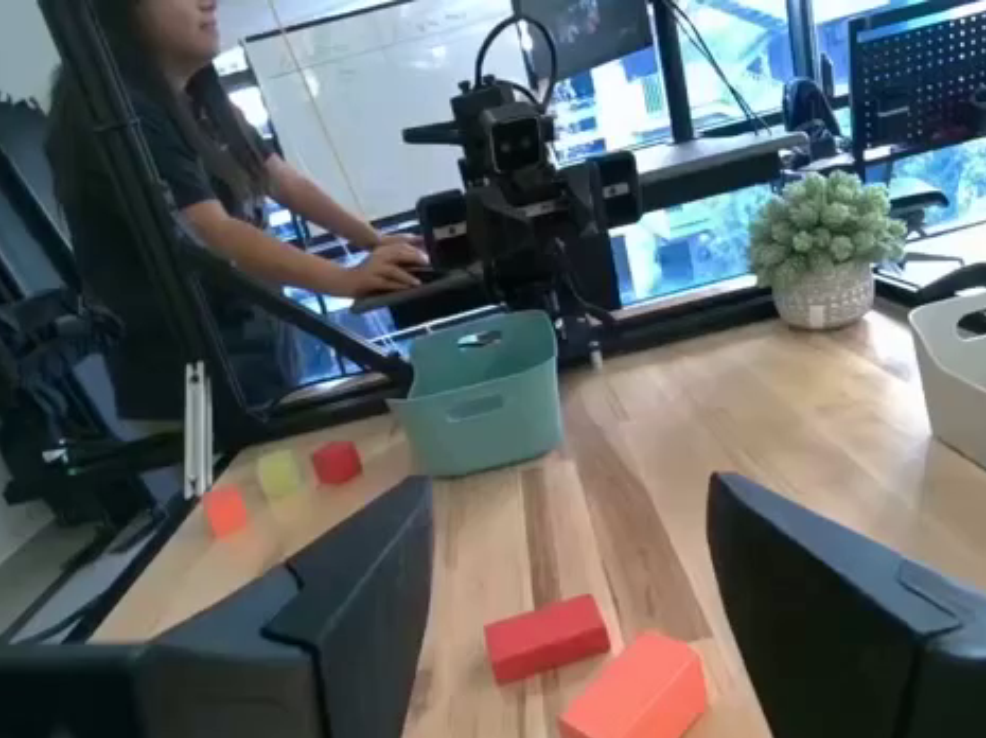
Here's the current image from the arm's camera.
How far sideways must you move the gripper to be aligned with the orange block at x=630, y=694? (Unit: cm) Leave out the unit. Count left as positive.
-3.6

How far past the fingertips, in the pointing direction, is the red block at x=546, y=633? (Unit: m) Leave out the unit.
0.182

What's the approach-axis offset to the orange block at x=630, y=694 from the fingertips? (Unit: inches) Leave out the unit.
4.7

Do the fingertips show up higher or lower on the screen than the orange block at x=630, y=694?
higher

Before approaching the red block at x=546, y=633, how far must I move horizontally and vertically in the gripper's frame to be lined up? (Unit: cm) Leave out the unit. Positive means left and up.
-0.5, -18.3

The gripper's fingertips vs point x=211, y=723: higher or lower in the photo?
higher

